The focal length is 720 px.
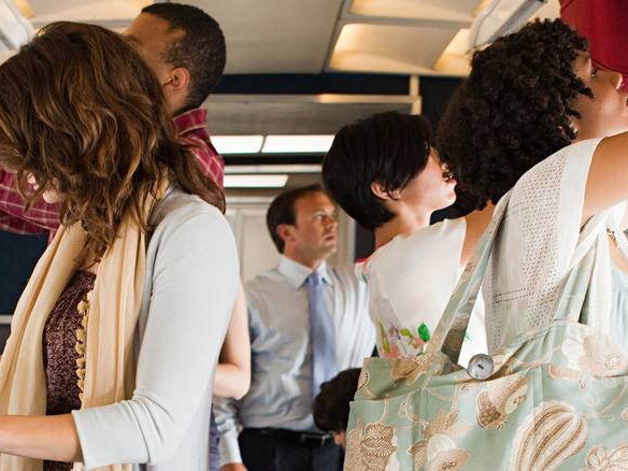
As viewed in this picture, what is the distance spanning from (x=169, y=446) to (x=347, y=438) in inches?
10.6

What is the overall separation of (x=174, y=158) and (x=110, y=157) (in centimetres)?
15

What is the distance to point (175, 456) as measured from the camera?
45.4 inches

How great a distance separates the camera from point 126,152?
116cm

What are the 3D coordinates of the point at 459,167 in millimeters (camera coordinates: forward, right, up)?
(1252, 255, 120)

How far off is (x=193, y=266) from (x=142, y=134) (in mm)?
233

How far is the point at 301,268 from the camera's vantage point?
3.33 meters

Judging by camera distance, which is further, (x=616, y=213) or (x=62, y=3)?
(x=62, y=3)

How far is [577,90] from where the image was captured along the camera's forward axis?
1137 mm

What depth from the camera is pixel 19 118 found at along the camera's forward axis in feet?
3.65

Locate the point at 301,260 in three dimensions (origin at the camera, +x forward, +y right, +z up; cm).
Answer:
(340, -6, -12)

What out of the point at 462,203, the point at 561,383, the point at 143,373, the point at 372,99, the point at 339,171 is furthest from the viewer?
the point at 372,99

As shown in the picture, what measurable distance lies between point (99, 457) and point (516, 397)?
1.94 ft

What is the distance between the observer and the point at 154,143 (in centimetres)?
118

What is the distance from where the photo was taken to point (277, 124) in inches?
179

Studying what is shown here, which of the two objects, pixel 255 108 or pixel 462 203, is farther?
pixel 255 108

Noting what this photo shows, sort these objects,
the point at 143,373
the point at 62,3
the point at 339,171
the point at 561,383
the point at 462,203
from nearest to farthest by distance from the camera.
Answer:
the point at 561,383 → the point at 143,373 → the point at 339,171 → the point at 462,203 → the point at 62,3

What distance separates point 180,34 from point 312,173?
12.1 feet

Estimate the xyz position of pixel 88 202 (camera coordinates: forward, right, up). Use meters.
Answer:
(1.16, -0.36, 0.05)

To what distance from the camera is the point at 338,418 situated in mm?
2472

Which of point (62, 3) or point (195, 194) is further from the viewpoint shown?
point (62, 3)

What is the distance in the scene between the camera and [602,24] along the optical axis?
1385 mm

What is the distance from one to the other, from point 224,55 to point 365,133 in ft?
1.48
